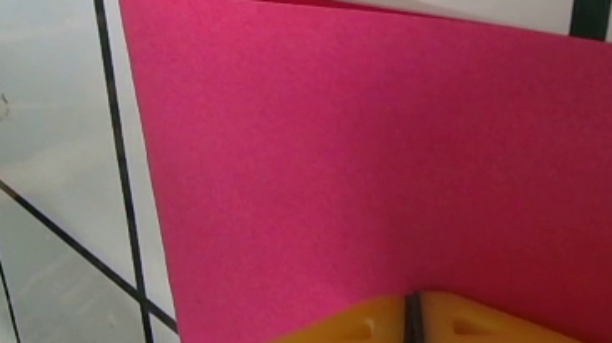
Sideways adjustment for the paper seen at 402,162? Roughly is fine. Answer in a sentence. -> To line the gripper up with the paper seen at 402,162, it needs to move 2mm to the left.
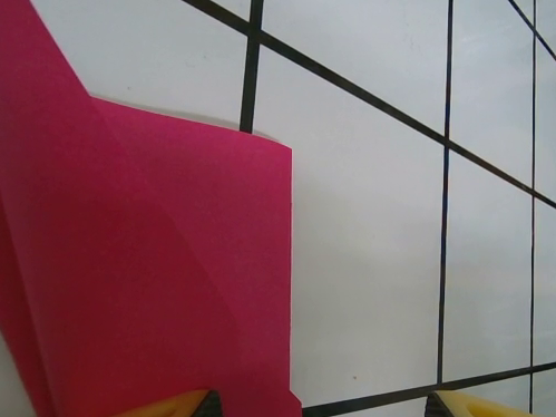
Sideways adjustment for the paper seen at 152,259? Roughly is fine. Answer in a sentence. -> To line the gripper up with the paper seen at 152,259, it needs to move 35mm to the left.
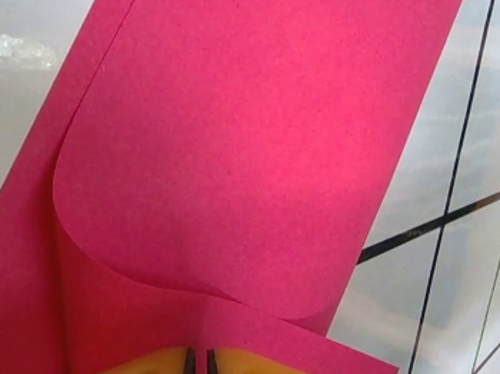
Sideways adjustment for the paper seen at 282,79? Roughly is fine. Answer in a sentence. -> To line the gripper up with the paper seen at 282,79, it needs to move 14mm to the right.
